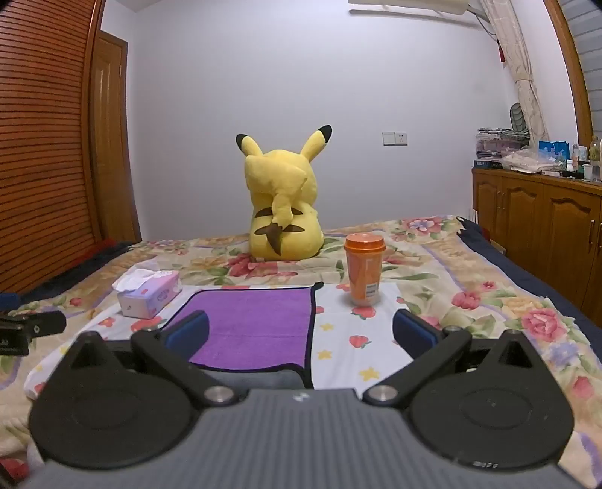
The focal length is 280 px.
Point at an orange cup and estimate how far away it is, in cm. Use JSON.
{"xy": [364, 248], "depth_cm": 50.8}
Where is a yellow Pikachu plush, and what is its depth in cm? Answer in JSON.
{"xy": [281, 179], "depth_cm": 80.7}
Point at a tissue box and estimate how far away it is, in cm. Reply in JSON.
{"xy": [143, 302], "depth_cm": 51.7}
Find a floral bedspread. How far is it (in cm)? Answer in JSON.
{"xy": [446, 282], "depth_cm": 63.6}
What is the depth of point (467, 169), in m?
1.702
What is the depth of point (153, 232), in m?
2.014
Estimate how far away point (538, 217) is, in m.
1.029
